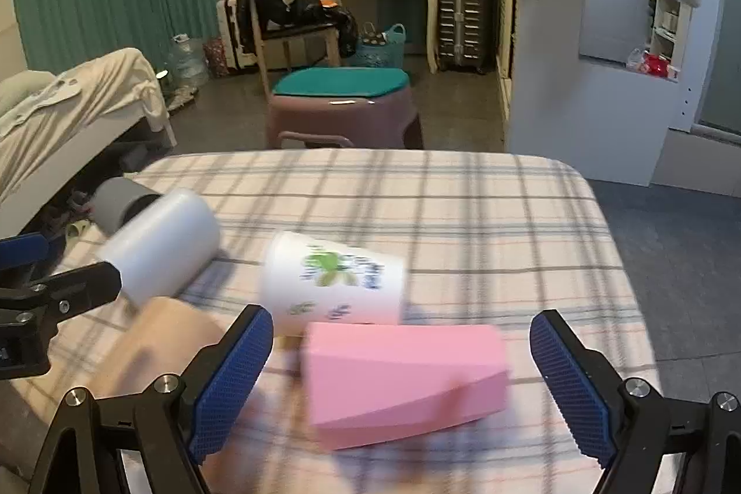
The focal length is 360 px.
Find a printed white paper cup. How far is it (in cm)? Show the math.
Pixel: (334, 287)
Edges: (259, 280), (404, 296)
Apparent span = sqrt((404 - 259)**2 + (296 - 280)**2) = 146 px
True span ~ 8.1 cm
Distance from the camera = focal length * true span / apparent span = 360 * 8.1 / 146 = 20.0 cm
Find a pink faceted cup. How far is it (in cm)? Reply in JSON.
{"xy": [409, 379], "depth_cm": 14.8}
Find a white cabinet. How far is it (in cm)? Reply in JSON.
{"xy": [606, 53], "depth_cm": 97.1}
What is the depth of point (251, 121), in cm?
176.7
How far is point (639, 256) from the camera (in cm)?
91.6
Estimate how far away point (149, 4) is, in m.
2.467
